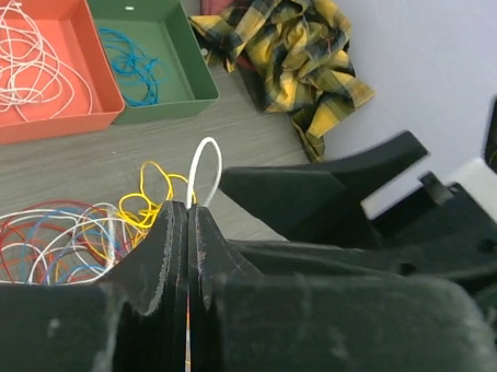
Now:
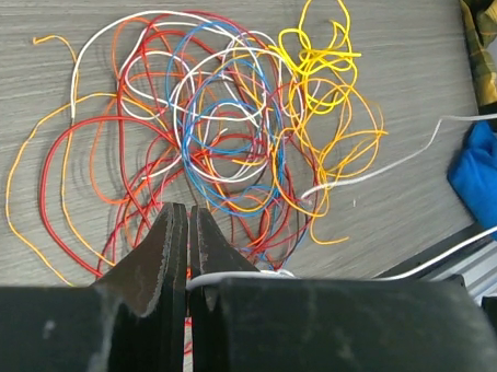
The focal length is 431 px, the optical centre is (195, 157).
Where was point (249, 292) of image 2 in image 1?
on the gripper
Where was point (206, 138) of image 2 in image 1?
hidden
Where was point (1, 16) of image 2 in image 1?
out of view
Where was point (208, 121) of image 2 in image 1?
hidden
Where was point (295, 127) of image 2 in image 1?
hidden
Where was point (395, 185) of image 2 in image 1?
hidden
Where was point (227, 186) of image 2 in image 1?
hidden
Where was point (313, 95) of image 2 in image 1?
hidden
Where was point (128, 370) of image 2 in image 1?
on the gripper
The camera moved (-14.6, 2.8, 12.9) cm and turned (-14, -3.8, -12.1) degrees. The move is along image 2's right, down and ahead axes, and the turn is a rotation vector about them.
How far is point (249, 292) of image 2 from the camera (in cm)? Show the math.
In image 1: it moves with the camera, so can't triangulate
Depth ≈ 3.3 cm
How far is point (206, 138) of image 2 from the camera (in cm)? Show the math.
In image 1: hidden, so can't triangulate
Depth ≈ 40.3 cm
